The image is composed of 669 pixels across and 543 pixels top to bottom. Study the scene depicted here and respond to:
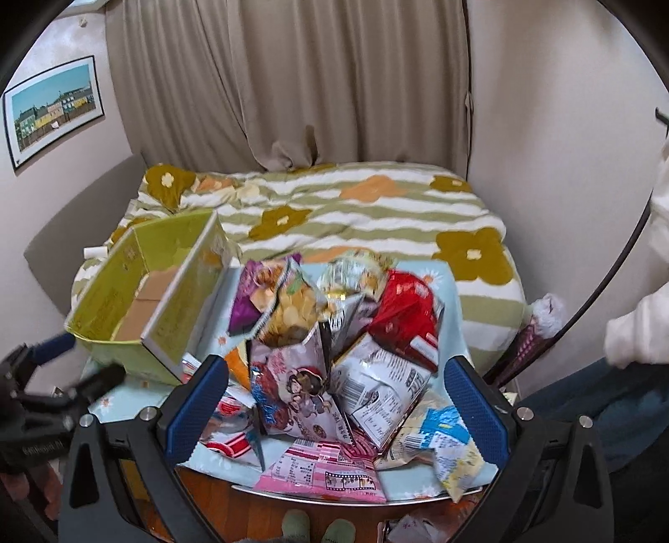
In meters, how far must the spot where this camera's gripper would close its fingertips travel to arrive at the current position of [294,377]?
0.103

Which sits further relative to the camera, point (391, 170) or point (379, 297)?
point (391, 170)

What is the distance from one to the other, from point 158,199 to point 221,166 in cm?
51.6

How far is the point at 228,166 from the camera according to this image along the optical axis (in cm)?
144.0

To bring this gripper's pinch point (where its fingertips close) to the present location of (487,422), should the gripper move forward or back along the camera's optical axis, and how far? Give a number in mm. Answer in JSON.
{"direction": "back", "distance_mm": 60}

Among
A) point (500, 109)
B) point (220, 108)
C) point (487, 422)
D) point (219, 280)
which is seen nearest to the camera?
point (487, 422)

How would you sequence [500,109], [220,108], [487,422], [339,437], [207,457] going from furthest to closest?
[220,108], [500,109], [207,457], [339,437], [487,422]

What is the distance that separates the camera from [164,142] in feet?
3.976

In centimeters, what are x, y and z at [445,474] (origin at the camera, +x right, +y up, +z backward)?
(9.3, -15.9, -15.7)

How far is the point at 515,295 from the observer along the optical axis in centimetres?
59.9

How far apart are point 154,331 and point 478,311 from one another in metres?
0.701

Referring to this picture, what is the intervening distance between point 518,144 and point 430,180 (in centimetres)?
46.9

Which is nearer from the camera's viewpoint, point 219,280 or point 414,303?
point 414,303

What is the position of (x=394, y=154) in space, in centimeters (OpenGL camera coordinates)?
(35.0, 76.8, -133.5)

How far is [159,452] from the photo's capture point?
0.048 meters

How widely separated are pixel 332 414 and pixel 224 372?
133 millimetres

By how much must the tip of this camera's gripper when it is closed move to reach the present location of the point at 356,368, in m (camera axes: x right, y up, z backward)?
(0.021, -0.050, -0.128)

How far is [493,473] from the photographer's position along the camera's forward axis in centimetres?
16.4

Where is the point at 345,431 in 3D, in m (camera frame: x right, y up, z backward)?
(0.009, -0.128, -0.198)

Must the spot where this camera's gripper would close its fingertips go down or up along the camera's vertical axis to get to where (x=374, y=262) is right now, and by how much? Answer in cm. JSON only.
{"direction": "up", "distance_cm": 7.1}

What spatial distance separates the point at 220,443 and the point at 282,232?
760 millimetres

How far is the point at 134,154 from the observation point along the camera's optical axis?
1154 millimetres

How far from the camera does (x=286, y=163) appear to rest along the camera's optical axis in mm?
1307

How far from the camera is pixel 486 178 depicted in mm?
1086

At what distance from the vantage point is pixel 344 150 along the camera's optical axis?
4.375ft

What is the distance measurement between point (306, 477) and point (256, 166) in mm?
1626

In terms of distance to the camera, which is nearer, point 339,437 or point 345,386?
point 339,437
